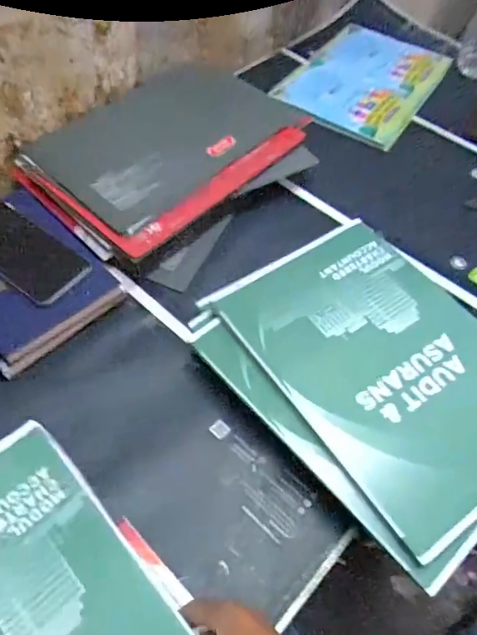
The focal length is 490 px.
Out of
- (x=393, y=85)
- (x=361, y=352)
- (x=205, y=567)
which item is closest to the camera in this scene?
(x=205, y=567)

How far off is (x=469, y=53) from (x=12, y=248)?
0.894 m

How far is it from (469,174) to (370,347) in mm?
430

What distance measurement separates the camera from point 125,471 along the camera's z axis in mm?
484

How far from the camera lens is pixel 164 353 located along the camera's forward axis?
21.69 inches

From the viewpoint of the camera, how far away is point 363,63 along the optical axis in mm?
889

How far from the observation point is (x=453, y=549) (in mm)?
402

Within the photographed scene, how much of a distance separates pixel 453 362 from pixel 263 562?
0.264 metres

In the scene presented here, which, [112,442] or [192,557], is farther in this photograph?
[112,442]

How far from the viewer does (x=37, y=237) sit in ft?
1.882

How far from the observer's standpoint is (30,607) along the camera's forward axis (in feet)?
1.126

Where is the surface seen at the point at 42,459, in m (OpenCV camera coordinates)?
(-0.158, 0.115, 0.395)

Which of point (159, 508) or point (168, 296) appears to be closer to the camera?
point (159, 508)

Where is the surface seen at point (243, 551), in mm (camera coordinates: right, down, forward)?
(5, 216, 453)

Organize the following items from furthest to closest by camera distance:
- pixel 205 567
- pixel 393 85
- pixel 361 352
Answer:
1. pixel 393 85
2. pixel 361 352
3. pixel 205 567

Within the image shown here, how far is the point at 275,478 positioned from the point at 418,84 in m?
0.756

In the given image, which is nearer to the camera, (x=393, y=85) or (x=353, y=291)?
(x=353, y=291)

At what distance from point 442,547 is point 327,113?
677 millimetres

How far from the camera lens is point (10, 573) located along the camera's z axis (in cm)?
35.1

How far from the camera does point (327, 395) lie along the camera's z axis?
1.538 feet

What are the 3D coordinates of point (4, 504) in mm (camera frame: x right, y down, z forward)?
(-178, 143, 374)

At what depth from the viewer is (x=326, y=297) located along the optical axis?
53.1 centimetres
